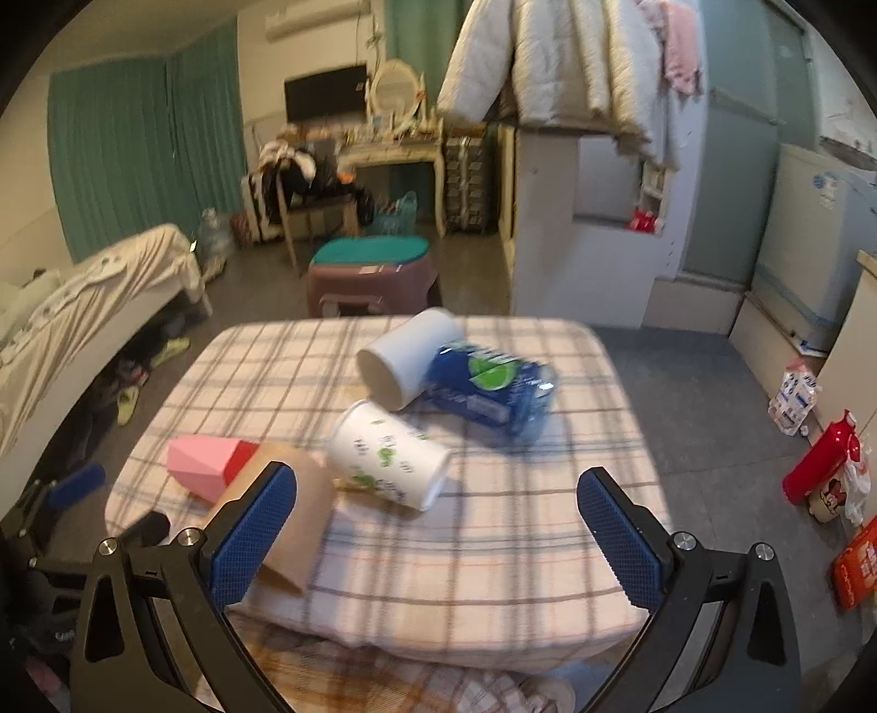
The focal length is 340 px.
camera to the white cup at (376, 451) distance pls
[inches] Use a full sentence.
Answer:
Seen from the camera, the white cup at (376, 451) lies at a depth of 9 inches.
What length does the blue-labelled bottle at (504, 392) have (inches)? Use a full sentence.
Answer:
End to end, the blue-labelled bottle at (504, 392) spans about 4 inches.
Is the blue-labelled bottle at (504, 392)'s width under 1.3 inches? Return a boolean.
Answer:
False
Which has the lower depth value, the teal cushion at (388, 248) or the blue-labelled bottle at (504, 392)? Use a full sentence.
Answer:
For the teal cushion at (388, 248) versus the blue-labelled bottle at (504, 392), closer to the camera is the blue-labelled bottle.
